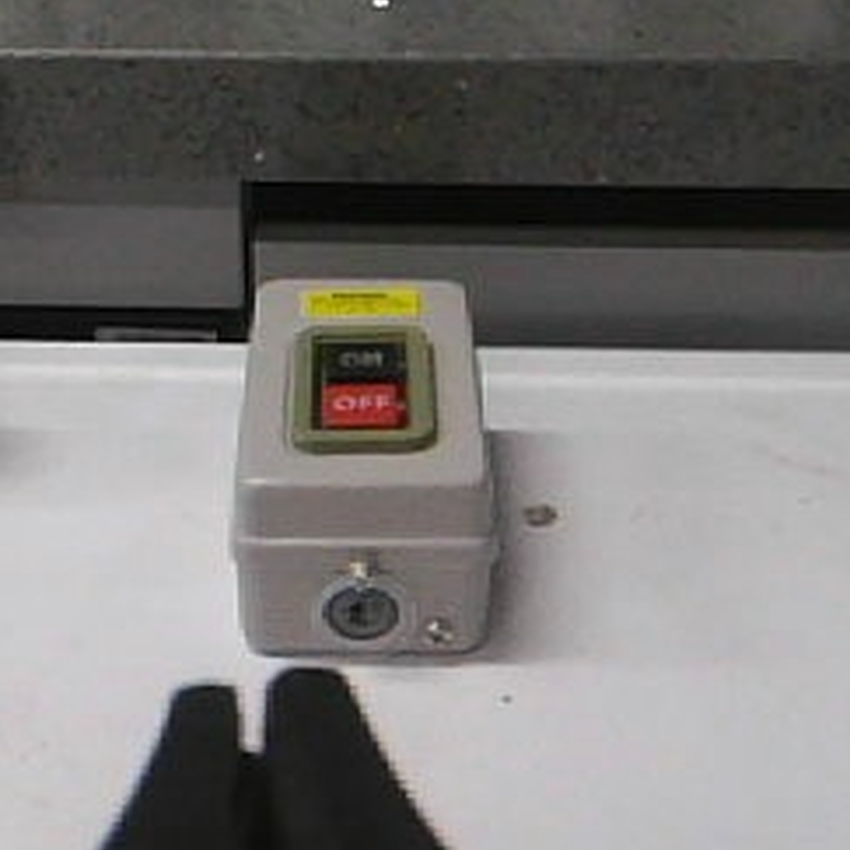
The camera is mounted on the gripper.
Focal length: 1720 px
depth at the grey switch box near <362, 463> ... 377 millimeters
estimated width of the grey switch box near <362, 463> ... 54 millimeters
